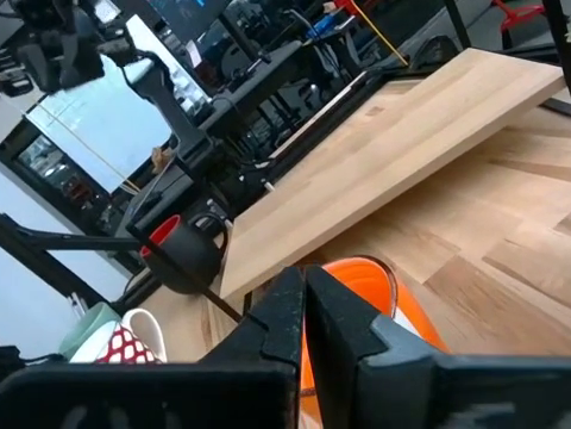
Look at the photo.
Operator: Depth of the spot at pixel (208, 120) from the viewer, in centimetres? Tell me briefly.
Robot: The spot at pixel (208, 120) sits about 103.9 cm away.
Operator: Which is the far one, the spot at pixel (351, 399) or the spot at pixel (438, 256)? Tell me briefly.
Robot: The spot at pixel (438, 256).
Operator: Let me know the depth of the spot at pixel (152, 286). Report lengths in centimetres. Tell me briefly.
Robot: I'd say 76.9 cm.
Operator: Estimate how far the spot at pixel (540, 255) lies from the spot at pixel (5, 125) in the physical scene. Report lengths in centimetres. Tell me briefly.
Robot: 351.5 cm
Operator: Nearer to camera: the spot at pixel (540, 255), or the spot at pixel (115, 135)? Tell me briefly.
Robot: The spot at pixel (540, 255) is closer.
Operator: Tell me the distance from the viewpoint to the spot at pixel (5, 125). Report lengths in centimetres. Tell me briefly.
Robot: Close to 281.9 cm.
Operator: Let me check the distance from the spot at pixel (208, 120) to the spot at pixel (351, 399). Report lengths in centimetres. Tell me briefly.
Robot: roughly 103.9 cm
